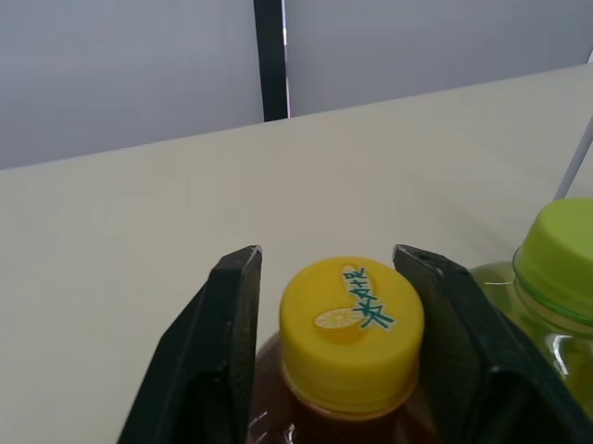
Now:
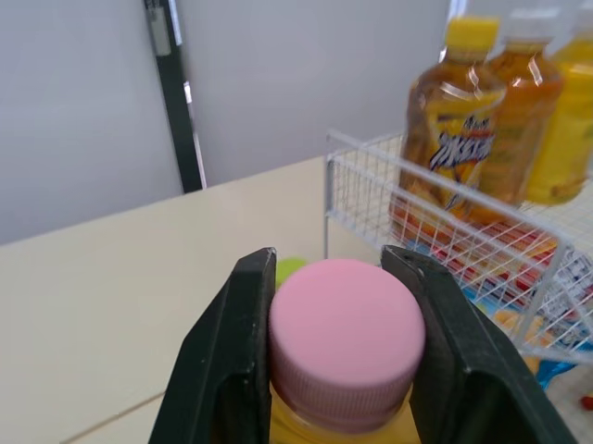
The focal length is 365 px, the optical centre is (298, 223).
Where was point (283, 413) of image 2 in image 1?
moved
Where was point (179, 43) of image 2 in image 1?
out of view
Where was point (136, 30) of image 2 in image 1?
out of view
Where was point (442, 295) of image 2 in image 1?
on the gripper
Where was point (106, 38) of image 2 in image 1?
out of view
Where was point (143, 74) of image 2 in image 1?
out of view
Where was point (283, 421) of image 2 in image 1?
moved
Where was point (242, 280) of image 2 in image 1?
on the gripper
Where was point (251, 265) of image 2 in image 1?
on the gripper
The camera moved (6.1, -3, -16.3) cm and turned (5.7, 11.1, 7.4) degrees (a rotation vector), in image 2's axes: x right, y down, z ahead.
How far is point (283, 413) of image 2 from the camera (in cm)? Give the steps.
In image 1: it moved, so can't triangulate
Estimated depth ≈ 7.1 cm
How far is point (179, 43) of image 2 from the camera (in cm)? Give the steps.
In image 1: out of view, so can't triangulate
Estimated depth ≈ 68.7 cm
